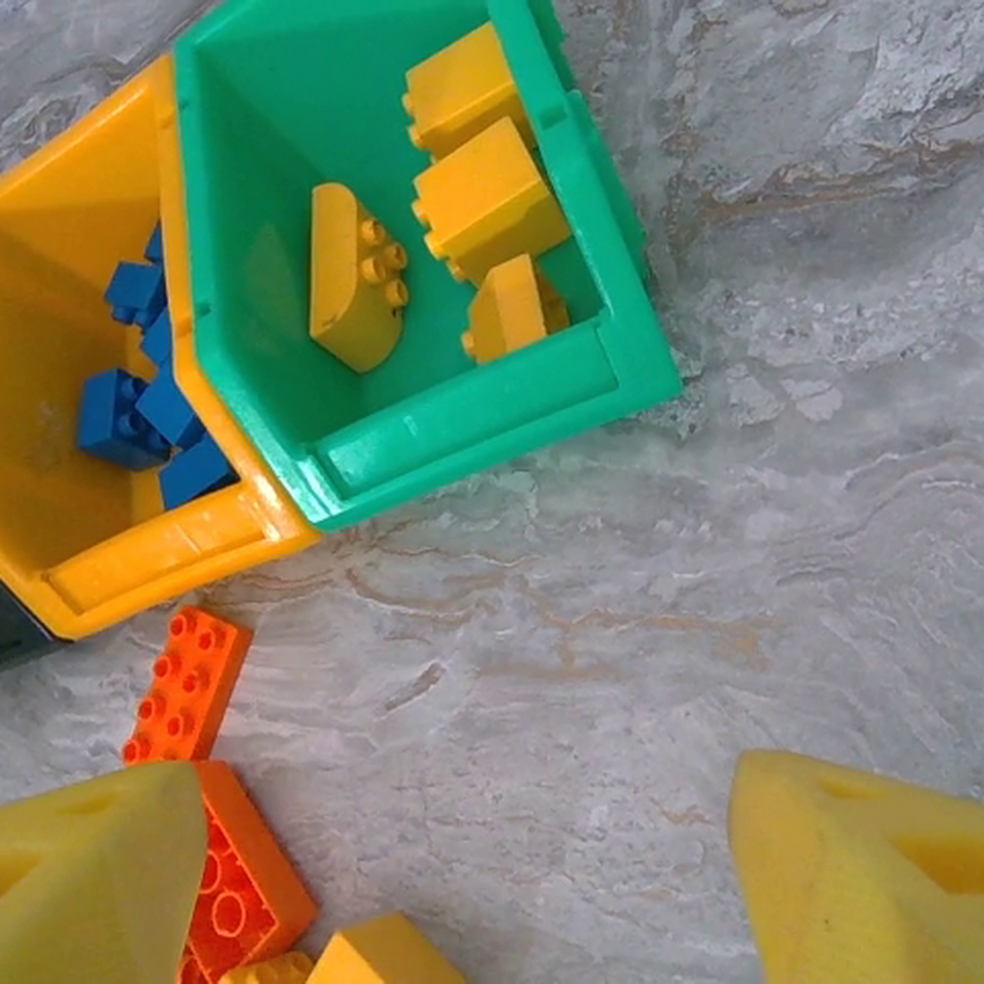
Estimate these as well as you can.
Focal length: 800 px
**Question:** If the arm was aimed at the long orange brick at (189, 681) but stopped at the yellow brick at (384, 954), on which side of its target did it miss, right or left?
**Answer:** right

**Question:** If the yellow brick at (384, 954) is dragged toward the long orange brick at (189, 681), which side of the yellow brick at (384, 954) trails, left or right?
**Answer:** right

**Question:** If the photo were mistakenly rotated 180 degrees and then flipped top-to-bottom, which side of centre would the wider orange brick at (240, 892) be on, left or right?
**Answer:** right

